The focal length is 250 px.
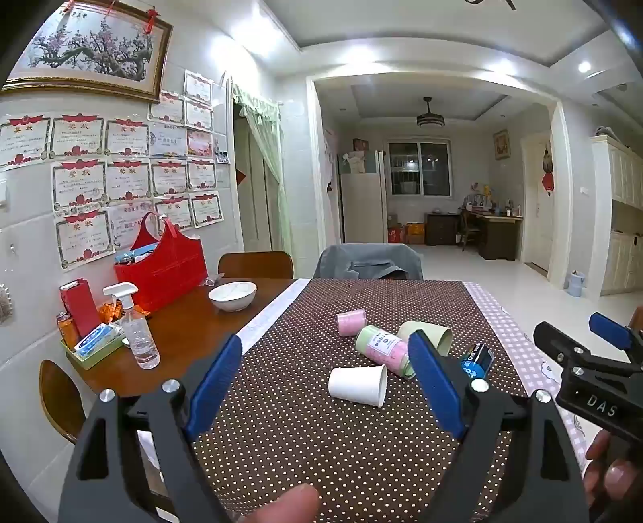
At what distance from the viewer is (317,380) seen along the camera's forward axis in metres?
0.438

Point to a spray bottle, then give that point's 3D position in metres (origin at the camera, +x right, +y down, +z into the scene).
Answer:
(134,326), at (-0.437, 0.130, 0.438)

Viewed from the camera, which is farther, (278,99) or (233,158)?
(278,99)

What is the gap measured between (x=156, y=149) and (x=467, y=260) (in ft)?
13.157

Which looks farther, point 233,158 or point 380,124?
point 380,124

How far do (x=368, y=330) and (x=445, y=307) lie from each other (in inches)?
13.18

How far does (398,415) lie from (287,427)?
17.8cm

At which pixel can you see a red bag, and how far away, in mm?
(162, 262), 808 mm

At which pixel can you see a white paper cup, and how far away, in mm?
(357, 385), 353 mm

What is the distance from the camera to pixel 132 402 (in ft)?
0.199

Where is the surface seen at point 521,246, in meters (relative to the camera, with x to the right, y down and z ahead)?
(3.180, -0.390, 3.045)

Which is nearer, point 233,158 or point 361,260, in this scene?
point 361,260

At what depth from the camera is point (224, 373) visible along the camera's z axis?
0.091 meters

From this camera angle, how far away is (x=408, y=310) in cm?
68.2

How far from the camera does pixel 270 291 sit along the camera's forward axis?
91.1 cm

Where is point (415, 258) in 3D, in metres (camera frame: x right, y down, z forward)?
(0.432, -0.055, 1.107)

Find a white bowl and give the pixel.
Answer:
[232, 295]

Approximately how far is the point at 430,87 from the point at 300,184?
8.196ft

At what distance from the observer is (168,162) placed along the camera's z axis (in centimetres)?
100.3

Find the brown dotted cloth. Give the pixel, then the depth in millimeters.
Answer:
(305,434), 316 millimeters

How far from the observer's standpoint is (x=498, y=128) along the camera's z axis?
3152 mm

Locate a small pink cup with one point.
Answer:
[351, 322]

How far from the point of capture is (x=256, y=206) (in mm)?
2472
